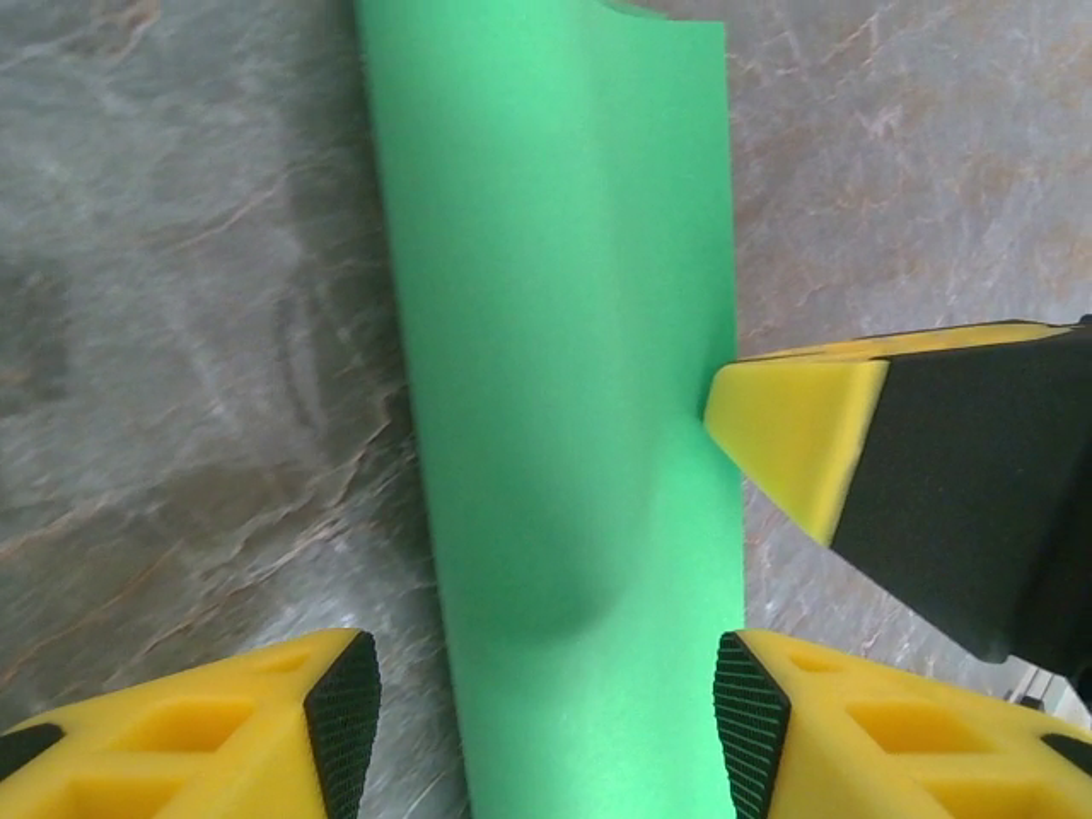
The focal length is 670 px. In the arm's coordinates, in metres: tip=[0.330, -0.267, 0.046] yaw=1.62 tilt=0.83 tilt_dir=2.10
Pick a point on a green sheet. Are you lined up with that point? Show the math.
Green sheet: at (551, 132)
Going straight down, the gripper lands at: (413, 594)
Offset right in the image: about 0.016 m
Offset up in the image: about 0.077 m
Image right, in the arm's axes = (cos(yaw), sin(yaw)) = (cos(1.62), sin(1.62)) = (-0.049, 0.999)
Image up, in the arm's axes = (-sin(yaw), cos(yaw)) = (-0.999, -0.049)
Move = offset right * image right + offset up * image up = 0.016 * (-0.049, 0.999) + 0.077 * (-0.999, -0.049) = (-0.078, 0.012) m
Target = tip + move = (0.330, -0.267) + (-0.078, 0.012) = (0.252, -0.255) m
Length of the move = sqrt((-0.078)^2 + 0.012^2) = 0.079 m
Lined up (within 0.02 m)? 0.079 >= 0.02, so no
